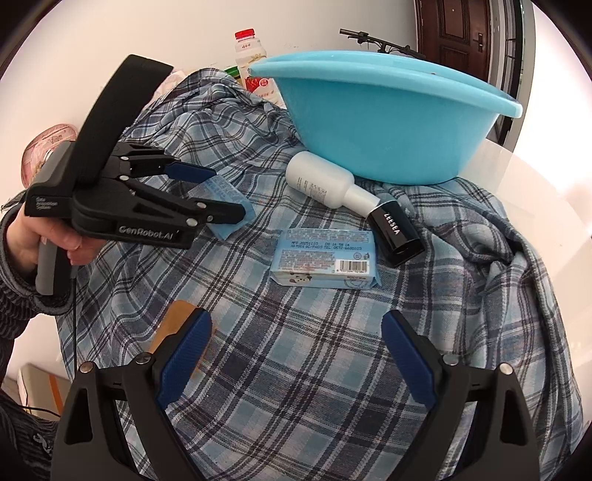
the depth at the black tube? [cm] Digits only.
Answer: 15.0
Under 10 cm from the camera, the spot at (309, 117)? (Y/N)
Answer: N
